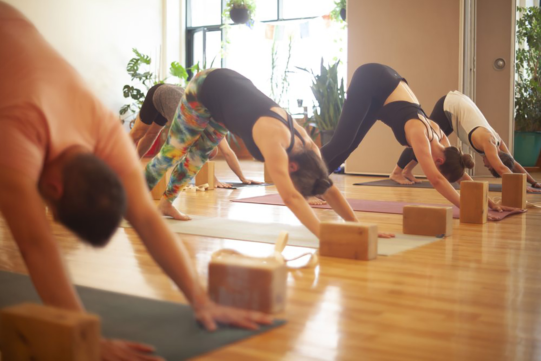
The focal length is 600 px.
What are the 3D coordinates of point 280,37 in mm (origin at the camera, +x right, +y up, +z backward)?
(150, 2141, -9062)

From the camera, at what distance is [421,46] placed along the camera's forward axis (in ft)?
20.3

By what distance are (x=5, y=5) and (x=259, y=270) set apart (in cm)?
100

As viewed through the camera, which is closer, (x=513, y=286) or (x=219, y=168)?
(x=513, y=286)

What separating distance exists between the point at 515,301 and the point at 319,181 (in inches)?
32.1

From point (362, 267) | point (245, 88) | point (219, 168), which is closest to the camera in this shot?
point (362, 267)

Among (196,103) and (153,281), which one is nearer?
(153,281)

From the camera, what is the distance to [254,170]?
739cm

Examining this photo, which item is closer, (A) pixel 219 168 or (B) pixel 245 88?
(B) pixel 245 88

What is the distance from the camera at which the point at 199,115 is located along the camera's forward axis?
2.82m

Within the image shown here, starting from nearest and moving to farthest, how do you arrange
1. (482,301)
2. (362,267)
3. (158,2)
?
(482,301), (362,267), (158,2)

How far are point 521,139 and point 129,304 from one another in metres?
6.67

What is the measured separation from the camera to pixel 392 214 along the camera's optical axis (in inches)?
140

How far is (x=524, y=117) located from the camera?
7.14 m

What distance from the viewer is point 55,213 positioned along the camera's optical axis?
3.76 ft

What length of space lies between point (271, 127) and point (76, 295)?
126cm

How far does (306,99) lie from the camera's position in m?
8.85

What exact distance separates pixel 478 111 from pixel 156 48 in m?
6.06

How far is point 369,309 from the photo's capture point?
5.19 feet

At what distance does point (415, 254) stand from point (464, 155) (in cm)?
136

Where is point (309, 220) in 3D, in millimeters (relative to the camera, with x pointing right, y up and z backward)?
(145, -148, -2223)

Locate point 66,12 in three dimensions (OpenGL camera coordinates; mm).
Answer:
(-2656, 2185, -7863)

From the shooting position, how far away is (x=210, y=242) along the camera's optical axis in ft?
8.51
